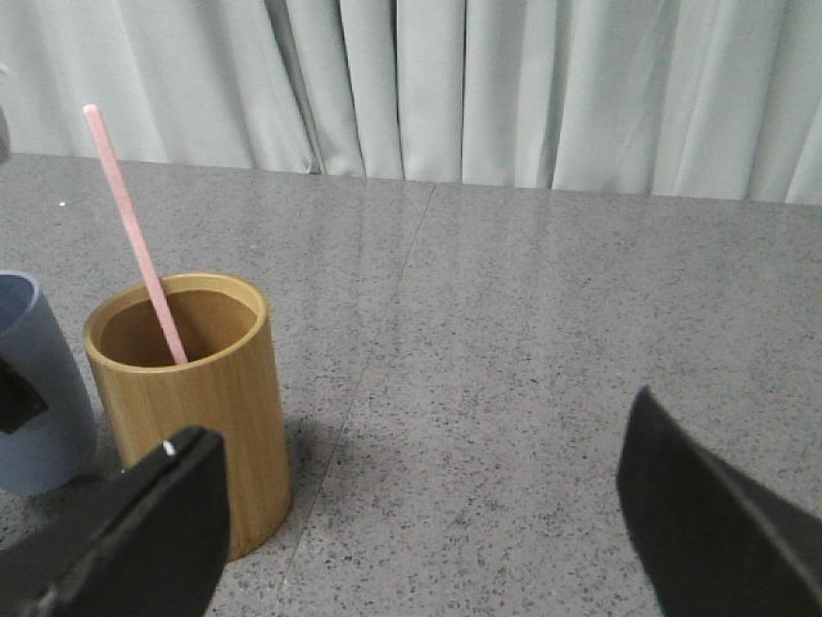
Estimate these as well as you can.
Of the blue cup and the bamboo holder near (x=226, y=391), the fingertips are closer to the bamboo holder.
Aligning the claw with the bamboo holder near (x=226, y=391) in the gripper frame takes 8.4 cm left and 6.8 cm down.
